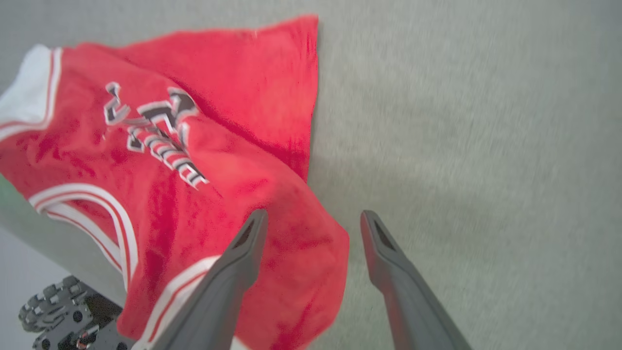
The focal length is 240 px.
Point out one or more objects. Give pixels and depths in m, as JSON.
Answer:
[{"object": "garment", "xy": [170, 194], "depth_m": 0.217}]

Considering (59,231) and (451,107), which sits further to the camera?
(59,231)

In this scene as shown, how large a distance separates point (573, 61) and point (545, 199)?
13.0 cm

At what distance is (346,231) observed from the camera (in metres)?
0.196

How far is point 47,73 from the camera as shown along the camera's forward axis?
249 millimetres

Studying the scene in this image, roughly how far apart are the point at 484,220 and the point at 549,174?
6.6 cm

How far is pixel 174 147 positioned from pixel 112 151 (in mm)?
78

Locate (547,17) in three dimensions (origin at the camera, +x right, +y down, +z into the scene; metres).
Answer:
(0.217, -0.162, 0.206)

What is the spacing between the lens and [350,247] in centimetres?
19.6

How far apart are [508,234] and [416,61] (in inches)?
6.35

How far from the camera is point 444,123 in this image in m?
0.197

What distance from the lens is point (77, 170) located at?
0.234 metres

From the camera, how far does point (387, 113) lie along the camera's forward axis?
0.665 feet

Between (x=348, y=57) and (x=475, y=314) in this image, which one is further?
(x=348, y=57)

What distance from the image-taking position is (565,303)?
171mm

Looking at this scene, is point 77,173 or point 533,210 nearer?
point 533,210

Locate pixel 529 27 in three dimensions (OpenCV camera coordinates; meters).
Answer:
(0.197, -0.149, 0.204)

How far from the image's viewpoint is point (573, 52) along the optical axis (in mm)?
198
